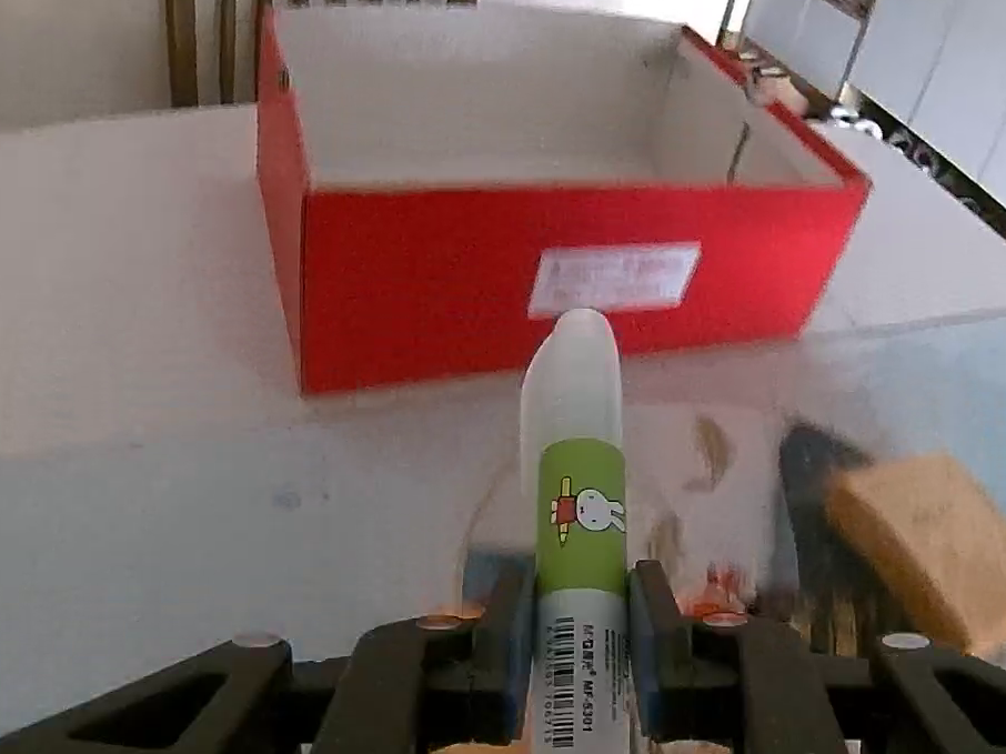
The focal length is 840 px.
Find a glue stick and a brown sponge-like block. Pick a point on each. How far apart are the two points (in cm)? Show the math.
Glue stick: at (577, 489), depth ≈ 15.3 cm
Brown sponge-like block: at (944, 544), depth ≈ 32.1 cm
Difference across the image ≈ 16.1 cm
Depth difference = 32.1 − 15.3 = 16.8 cm
Straight-line distance = √(difference across the image² + depth difference²) = √(16.1² + 16.8²) = 23.3 cm
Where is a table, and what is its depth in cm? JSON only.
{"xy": [67, 444], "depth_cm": 30.5}
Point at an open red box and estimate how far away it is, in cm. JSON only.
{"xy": [544, 267], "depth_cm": 35.1}
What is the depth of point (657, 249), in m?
0.37
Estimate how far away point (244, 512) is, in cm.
30.7
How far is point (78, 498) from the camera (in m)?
0.29
